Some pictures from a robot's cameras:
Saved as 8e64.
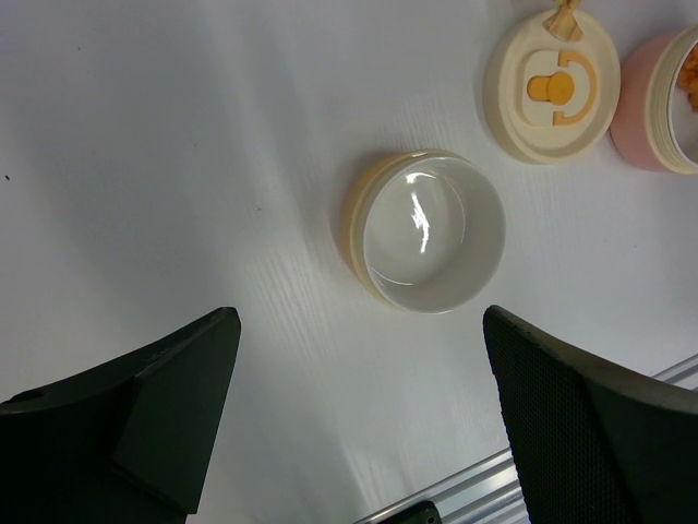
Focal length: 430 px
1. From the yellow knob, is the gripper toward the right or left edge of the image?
left
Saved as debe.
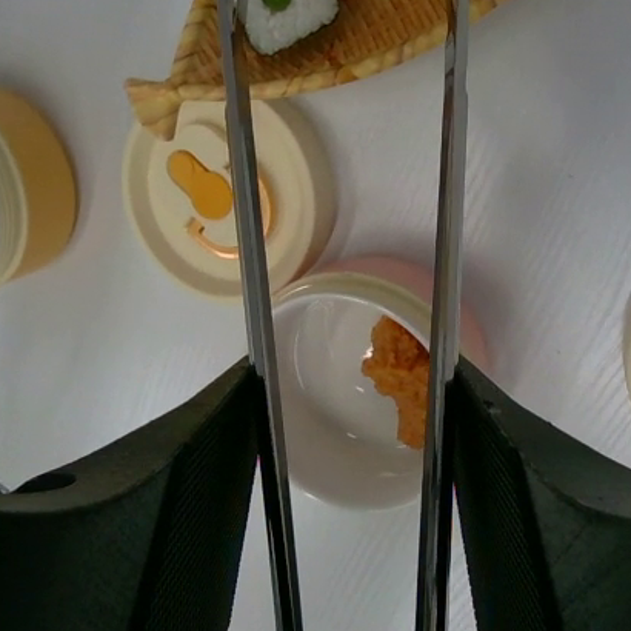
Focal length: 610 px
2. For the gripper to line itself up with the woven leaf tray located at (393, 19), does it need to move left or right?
right
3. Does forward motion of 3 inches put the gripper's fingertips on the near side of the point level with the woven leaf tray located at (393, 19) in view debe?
yes
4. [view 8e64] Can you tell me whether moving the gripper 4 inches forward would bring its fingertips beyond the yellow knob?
no
